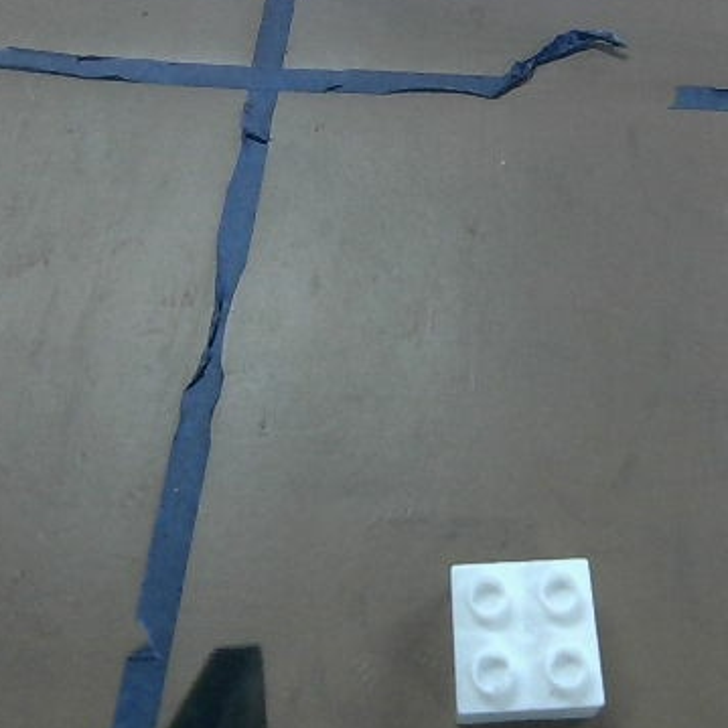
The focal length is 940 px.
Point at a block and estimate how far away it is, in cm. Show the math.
Pixel: (520, 615)
Endpoints: (523, 562), (531, 718)
Size in the image = √((531 − 523)² + (718 − 562)²) = 156 px
True size ≈ 3.3 cm
Depth = focal length × true size ÷ size in the image = 940 × 3.3 ÷ 156 = 19.9 cm
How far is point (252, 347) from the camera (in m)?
0.26
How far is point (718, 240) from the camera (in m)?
0.28
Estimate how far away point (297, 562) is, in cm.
23.4
